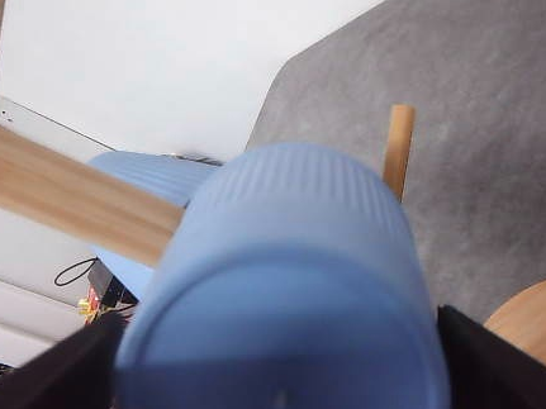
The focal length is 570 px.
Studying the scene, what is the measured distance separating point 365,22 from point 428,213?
38.1cm

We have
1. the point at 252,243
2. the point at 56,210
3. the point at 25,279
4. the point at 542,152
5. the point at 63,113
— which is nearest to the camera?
the point at 252,243

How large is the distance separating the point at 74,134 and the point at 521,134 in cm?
114.1

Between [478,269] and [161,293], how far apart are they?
1.135 feet

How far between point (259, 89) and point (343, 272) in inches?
36.60

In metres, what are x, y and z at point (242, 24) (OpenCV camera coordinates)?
(-0.045, -0.268, 0.848)

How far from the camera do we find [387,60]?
0.653 metres

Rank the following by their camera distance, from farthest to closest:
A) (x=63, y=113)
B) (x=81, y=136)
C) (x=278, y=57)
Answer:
(x=81, y=136) → (x=63, y=113) → (x=278, y=57)

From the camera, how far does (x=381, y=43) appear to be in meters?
0.685

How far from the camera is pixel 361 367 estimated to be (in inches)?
3.58

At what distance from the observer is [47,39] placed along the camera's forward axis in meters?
1.010

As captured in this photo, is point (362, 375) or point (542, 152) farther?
point (542, 152)

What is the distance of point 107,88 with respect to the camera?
110.8 cm

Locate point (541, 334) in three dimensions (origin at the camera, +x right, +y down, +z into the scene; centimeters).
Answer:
(14.7, 7.1, 31.5)

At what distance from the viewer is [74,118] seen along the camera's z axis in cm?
126.7

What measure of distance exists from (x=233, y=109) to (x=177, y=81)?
0.114 m

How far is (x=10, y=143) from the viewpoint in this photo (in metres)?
0.189

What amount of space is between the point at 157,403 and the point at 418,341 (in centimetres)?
4.3

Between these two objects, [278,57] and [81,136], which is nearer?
[278,57]

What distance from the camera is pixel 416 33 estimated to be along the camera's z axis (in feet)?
2.035

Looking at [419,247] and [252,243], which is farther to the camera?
[419,247]

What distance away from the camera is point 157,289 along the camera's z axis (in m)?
0.093

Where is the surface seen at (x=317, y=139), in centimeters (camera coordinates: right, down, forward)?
(5.7, -8.3, 73.0)
